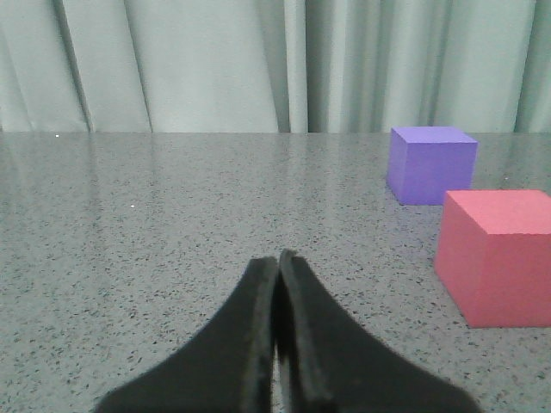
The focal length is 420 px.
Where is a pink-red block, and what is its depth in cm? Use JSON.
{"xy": [492, 261], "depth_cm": 22.4}
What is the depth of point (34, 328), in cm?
24.2
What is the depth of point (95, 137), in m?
0.621
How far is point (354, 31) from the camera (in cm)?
60.2
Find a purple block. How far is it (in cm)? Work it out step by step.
Position in the image: (431, 158)
Edges: (388, 165), (473, 165)
Apparent size = 473 − 388 = 85 px
Actual size ≈ 8.0 cm
Depth = focal length × actual size / apparent size = 420 × 8.0 / 85 = 39.5 cm
